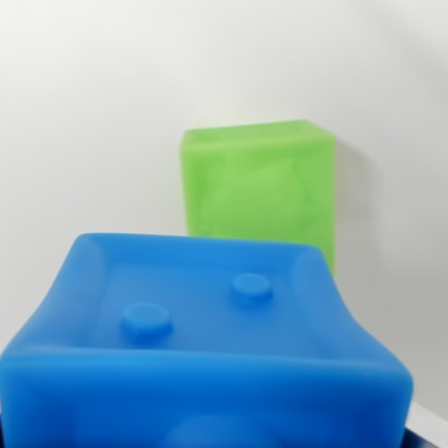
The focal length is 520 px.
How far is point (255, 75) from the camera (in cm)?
22.2
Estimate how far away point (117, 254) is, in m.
0.107
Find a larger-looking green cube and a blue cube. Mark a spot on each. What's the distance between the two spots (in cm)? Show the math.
Larger-looking green cube: pixel (258, 180), depth ≈ 18.4 cm
Blue cube: pixel (250, 398), depth ≈ 7.5 cm
Gap across the image ≈ 4.3 cm
Depth gap = 18.4 - 7.5 = 10.9 cm
Distance = √(gap across the image² + depth gap²) = √(4.3² + 10.9²) = 11.7 cm
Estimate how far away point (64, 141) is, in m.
0.229
